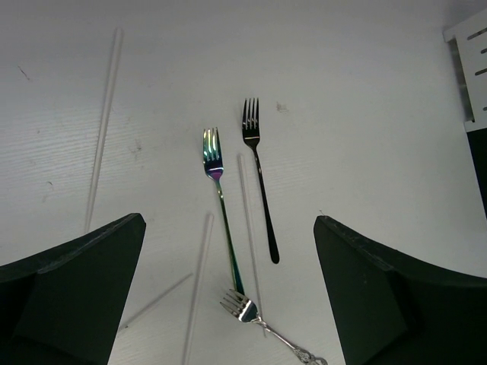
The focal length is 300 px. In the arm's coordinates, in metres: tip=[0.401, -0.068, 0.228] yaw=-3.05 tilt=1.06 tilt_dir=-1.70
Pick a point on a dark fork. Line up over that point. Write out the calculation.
Dark fork: at (251, 133)
Spot straight below the gripper: (168, 223)
Offset right in the image ≈ 0.099 m
Offset up in the image ≈ 0.115 m
Image right, in the arm's axes = (cos(yaw), sin(yaw)) = (cos(-3.05), sin(-3.05)) = (-0.996, -0.091)
Image up, in the arm's axes = (-sin(yaw), cos(yaw)) = (0.091, -0.996)
Move = offset right · image right + offset up · image up = 0.099 · (-0.996, -0.091) + 0.115 · (0.091, -0.996) = (-0.088, -0.124) m
Goal = tip + move = (0.401, -0.068) + (-0.088, -0.124) = (0.313, -0.192) m
Length of the move = √((-0.088)² + (-0.124)²) = 0.152 m
Lined up already (within 0.02 m)? 0.152 ≥ 0.02, so no
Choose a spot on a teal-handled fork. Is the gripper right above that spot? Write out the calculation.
Teal-handled fork: at (211, 150)
Spot straight below the gripper: (168, 223)
Offset right in the image ≈ 0.047 m
Offset up in the image ≈ 0.089 m
Image right, in the arm's axes = (cos(yaw), sin(yaw)) = (cos(-3.05), sin(-3.05)) = (-0.996, -0.091)
Image up, in the arm's axes = (-sin(yaw), cos(yaw)) = (0.091, -0.996)
Move = offset right · image right + offset up · image up = 0.047 · (-0.996, -0.091) + 0.089 · (0.091, -0.996) = (-0.039, -0.093) m
Goal = tip + move = (0.401, -0.068) + (-0.039, -0.093) = (0.362, -0.161) m
Length of the move = √((-0.039)² + (-0.093)²) = 0.101 m
Lined up (within 0.02 m)? 0.101 ≥ 0.02, so no
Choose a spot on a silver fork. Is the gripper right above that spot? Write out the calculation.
Silver fork: at (239, 306)
Spot straight below the gripper: (168, 223)
Offset right in the image ≈ 0.089 m
Offset up in the image ≈ -0.099 m
Image right, in the arm's axes = (cos(yaw), sin(yaw)) = (cos(-3.05), sin(-3.05)) = (-0.996, -0.091)
Image up, in the arm's axes = (-sin(yaw), cos(yaw)) = (0.091, -0.996)
Move = offset right · image right + offset up · image up = 0.089 · (-0.996, -0.091) + (-0.099) · (0.091, -0.996) = (-0.098, 0.091) m
Goal = tip + move = (0.401, -0.068) + (-0.098, 0.091) = (0.303, 0.023) m
Length of the move = √((-0.098)² + 0.091²) = 0.134 m
Lined up (within 0.02 m)? 0.134 ≥ 0.02, so no
